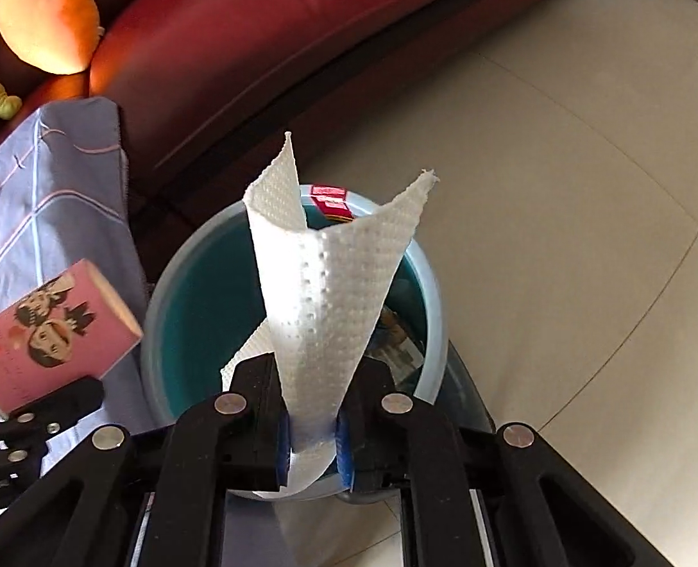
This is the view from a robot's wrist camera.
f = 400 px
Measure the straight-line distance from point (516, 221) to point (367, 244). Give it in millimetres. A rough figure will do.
about 708mm

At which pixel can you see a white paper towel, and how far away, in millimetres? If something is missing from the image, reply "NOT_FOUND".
(328, 292), 67mm

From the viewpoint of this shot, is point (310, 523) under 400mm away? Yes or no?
no

